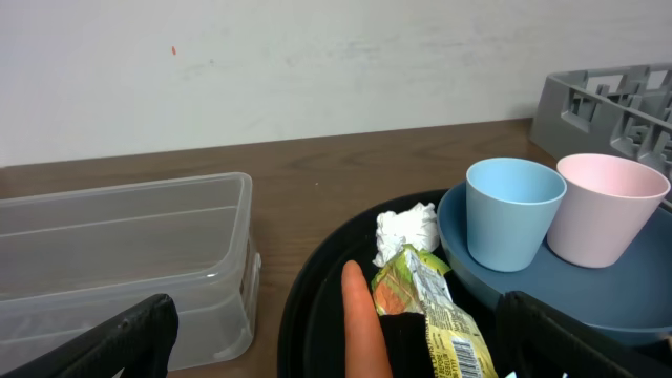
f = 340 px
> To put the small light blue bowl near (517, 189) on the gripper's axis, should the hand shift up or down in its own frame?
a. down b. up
a
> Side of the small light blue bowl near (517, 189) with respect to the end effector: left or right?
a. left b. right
b
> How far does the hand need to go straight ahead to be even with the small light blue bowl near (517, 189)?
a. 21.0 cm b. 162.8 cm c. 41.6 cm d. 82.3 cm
a
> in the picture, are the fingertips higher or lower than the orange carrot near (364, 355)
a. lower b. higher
b
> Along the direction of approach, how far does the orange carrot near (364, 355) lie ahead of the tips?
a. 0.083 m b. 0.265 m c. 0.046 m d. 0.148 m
a
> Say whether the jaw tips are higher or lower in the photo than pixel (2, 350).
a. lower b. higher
b
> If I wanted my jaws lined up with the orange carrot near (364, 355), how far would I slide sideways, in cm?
1.8 cm right
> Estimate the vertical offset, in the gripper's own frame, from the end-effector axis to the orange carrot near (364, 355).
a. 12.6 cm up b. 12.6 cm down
b
